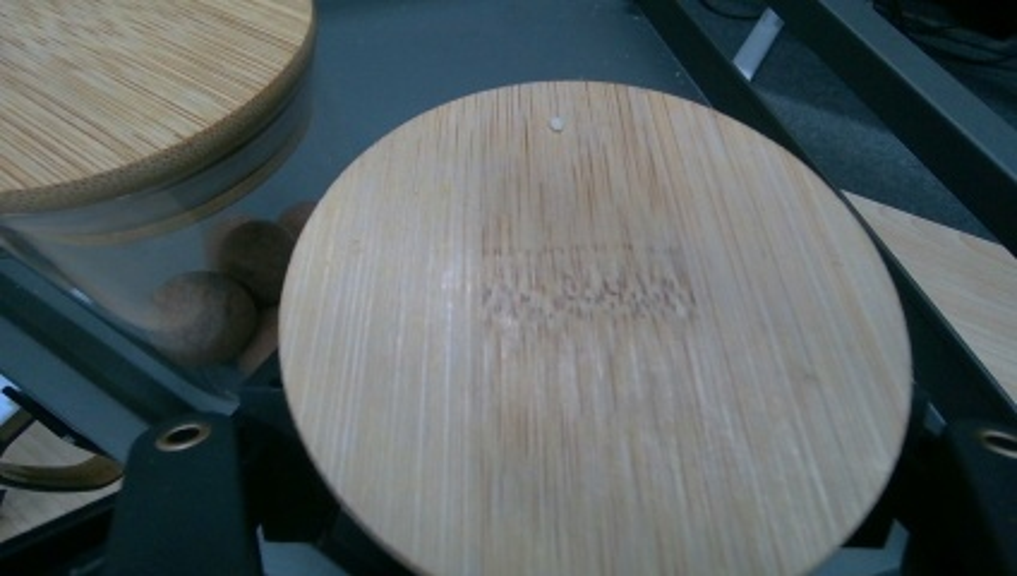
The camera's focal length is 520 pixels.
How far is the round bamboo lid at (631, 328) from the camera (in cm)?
6.2
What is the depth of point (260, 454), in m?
0.079
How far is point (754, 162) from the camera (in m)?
0.073
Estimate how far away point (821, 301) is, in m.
0.062
